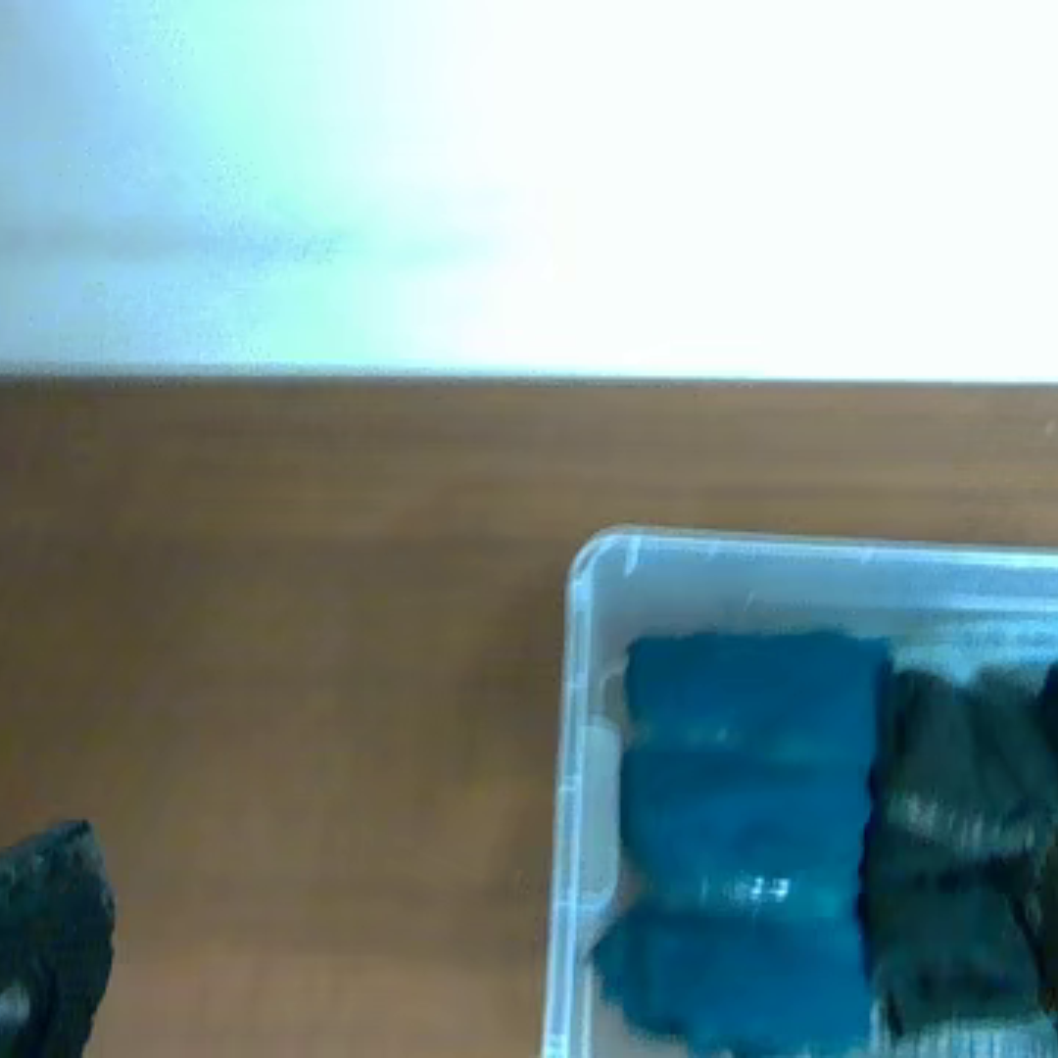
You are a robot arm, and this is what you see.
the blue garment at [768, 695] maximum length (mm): 123
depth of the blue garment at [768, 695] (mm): 467
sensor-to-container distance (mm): 525
